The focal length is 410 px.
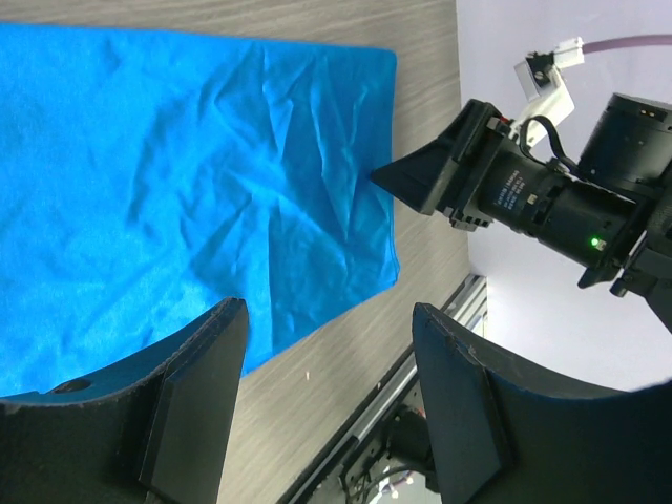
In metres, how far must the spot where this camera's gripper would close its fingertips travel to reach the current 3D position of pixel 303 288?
0.213

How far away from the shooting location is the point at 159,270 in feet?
0.838

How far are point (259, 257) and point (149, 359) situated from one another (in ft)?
0.749

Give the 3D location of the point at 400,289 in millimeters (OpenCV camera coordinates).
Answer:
(76, 42, 495)

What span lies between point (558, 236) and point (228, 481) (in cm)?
32.3

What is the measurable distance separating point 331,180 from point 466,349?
0.287 metres

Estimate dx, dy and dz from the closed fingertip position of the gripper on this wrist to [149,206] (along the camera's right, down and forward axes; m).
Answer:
(-0.108, -0.047, 0.095)

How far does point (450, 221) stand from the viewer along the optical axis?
1.168 feet

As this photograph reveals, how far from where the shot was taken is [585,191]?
11.69 inches

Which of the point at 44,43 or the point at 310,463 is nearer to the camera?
the point at 44,43

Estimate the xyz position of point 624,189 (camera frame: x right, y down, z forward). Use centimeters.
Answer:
(19.2, -4.3, 27.2)

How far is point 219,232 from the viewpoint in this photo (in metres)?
0.284

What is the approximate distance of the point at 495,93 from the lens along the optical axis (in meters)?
0.532

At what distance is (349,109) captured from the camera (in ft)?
1.198

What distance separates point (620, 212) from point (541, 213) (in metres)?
0.050

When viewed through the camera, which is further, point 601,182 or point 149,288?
point 601,182

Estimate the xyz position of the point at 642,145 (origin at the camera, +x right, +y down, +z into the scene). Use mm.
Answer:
(194, -69, 259)

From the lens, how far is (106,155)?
0.221 meters

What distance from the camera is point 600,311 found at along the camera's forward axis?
60.4 centimetres

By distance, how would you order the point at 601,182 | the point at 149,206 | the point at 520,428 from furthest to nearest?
the point at 601,182 → the point at 149,206 → the point at 520,428

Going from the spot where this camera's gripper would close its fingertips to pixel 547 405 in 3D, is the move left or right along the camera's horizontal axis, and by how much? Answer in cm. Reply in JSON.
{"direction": "right", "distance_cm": 3.2}

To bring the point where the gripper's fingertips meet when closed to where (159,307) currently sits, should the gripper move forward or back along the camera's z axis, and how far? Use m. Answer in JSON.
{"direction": "forward", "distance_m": 0.110}

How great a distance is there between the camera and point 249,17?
274mm

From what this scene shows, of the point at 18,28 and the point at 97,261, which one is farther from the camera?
the point at 97,261

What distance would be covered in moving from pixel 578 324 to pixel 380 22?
53.6 cm

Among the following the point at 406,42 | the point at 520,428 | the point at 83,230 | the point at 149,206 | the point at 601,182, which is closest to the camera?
the point at 520,428

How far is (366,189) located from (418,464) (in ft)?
1.062
